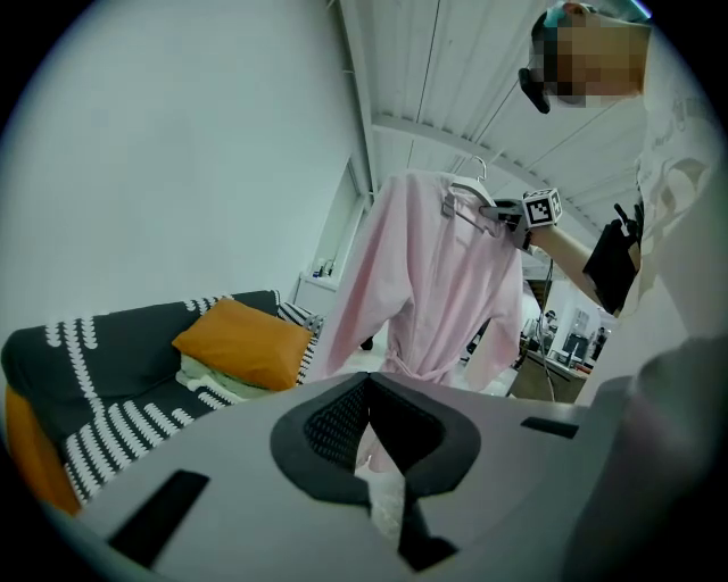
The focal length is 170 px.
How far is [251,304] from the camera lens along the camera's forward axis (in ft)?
3.212

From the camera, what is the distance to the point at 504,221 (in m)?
0.349

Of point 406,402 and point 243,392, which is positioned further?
point 243,392

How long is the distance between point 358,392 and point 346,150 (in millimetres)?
2258

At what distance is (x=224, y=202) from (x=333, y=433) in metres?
0.981

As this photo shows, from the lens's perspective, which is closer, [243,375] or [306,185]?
[243,375]

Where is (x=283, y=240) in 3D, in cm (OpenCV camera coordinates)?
(-62.9, -38.9, 122.5)

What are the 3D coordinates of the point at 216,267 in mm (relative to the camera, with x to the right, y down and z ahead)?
(-750, -117, 705)

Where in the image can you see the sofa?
[68,376]

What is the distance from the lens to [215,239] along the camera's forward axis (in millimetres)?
648

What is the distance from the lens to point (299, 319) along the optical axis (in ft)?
4.047

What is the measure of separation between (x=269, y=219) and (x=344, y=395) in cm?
120.6

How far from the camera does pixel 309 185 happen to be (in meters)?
1.289

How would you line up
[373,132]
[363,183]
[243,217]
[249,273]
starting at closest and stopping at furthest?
[243,217], [249,273], [373,132], [363,183]

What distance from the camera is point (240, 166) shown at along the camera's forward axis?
0.613 metres

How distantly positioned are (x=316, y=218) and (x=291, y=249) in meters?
0.488

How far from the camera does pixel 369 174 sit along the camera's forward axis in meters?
2.631

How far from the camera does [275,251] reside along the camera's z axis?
1.174 m
